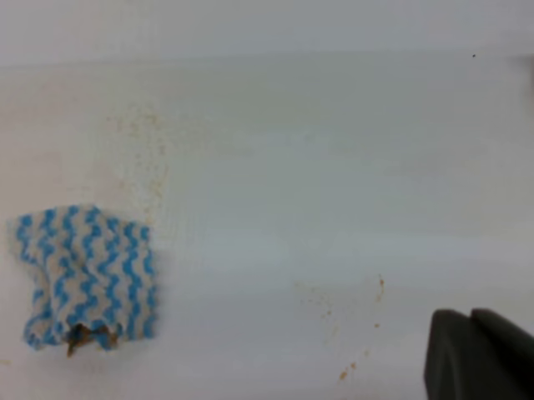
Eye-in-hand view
Prompt: What's the minimum gripper opening that fits around the rag at (84, 280)?
A. 5 cm
B. 3 cm
C. 7 cm
Response: C

